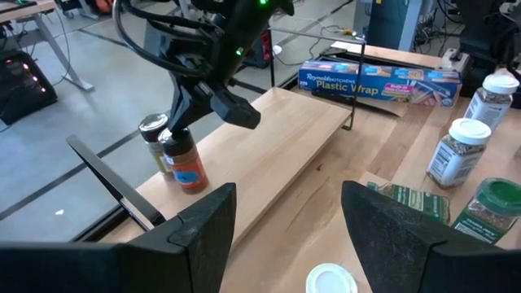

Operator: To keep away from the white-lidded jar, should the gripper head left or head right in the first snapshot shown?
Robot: Left.
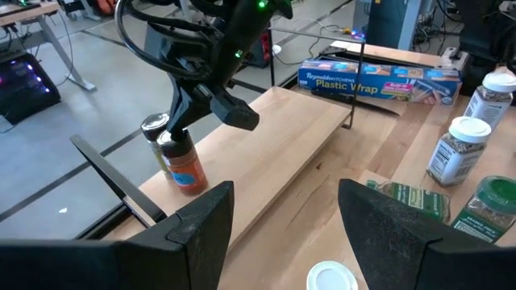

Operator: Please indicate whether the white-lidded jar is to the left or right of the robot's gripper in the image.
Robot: Right.
